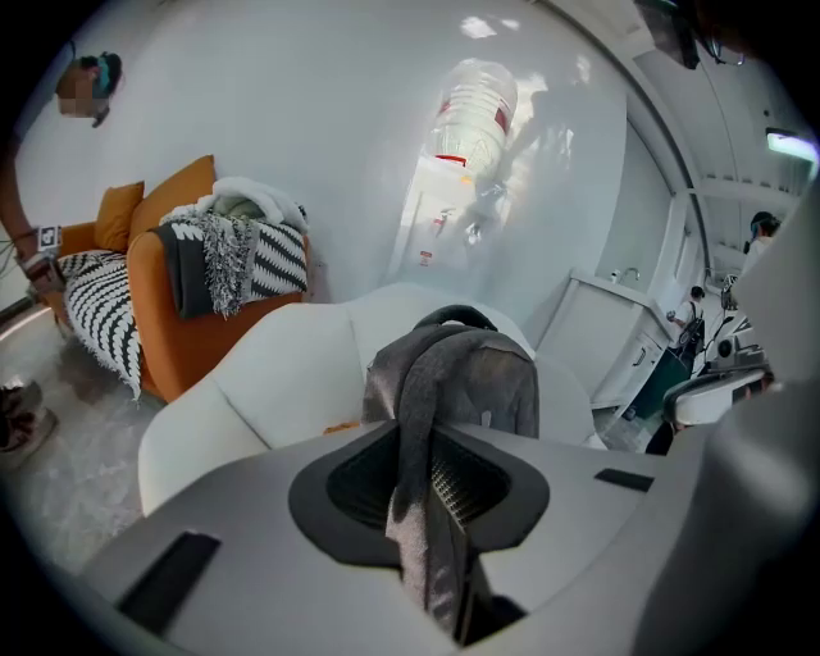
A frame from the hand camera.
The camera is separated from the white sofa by 25.5 centimetres.
